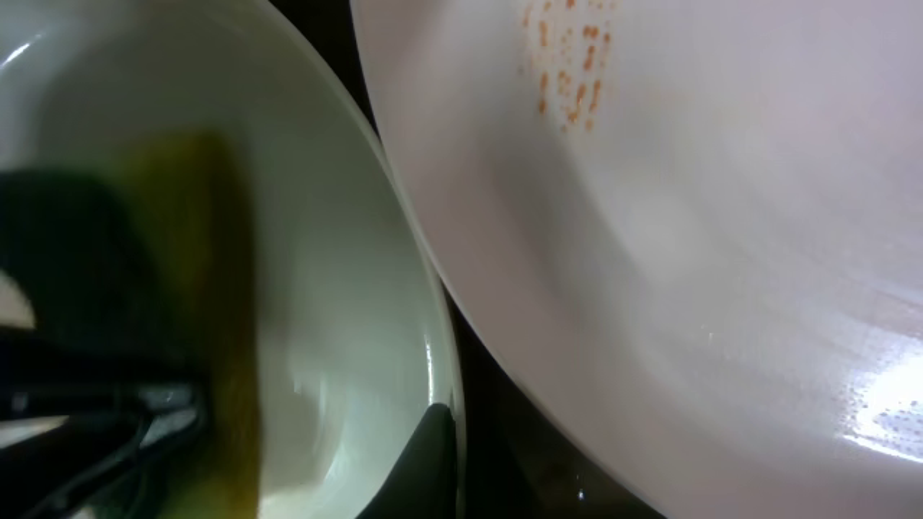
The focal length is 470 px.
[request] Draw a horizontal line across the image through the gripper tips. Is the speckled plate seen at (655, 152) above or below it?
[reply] In the image, the speckled plate seen at (655, 152) is above the gripper tips.
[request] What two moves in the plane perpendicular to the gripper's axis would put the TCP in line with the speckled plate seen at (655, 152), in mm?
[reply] The gripper should go 35 millimetres to the right and 54 millimetres up.
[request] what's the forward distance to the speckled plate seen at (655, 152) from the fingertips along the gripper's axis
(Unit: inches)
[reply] About 0.4 inches, forward only.
